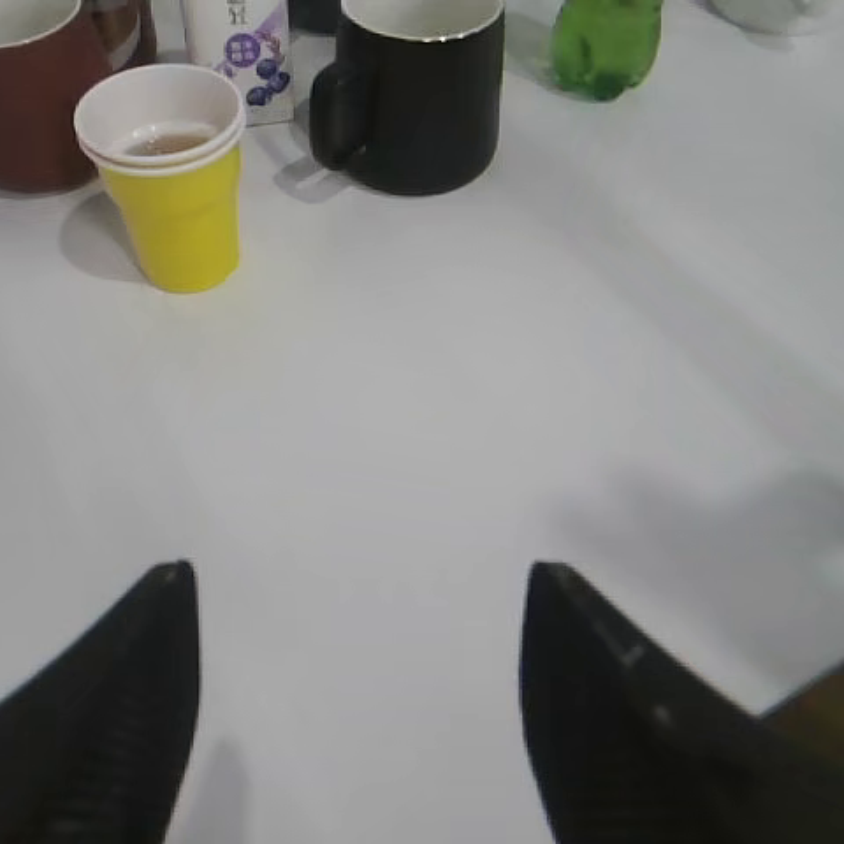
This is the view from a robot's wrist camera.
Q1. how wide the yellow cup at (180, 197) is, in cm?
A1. 5.7 centimetres

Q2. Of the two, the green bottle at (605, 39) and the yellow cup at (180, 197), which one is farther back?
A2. the green bottle

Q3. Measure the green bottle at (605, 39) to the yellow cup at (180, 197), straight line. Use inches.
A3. 10.6 inches

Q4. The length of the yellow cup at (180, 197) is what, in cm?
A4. 9.8 centimetres

